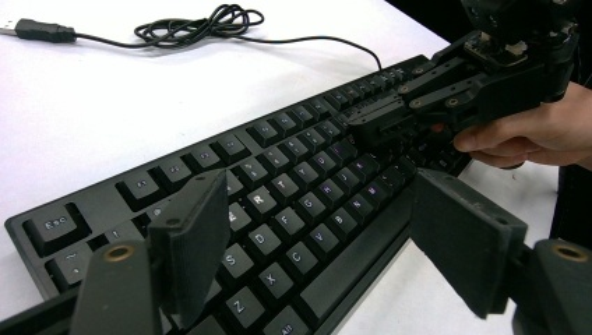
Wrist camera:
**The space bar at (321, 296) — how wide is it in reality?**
Roughly 0.7 in.

